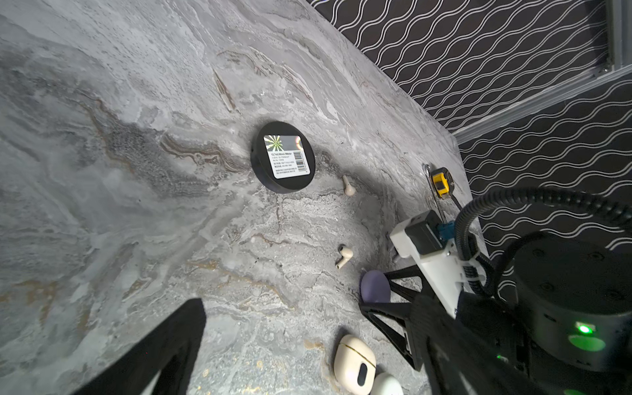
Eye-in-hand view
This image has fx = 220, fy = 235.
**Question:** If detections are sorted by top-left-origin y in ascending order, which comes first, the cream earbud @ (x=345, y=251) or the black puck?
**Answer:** the black puck

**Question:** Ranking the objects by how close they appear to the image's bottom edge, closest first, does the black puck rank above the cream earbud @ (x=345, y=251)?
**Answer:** no

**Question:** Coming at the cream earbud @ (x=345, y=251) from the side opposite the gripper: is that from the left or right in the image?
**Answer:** right

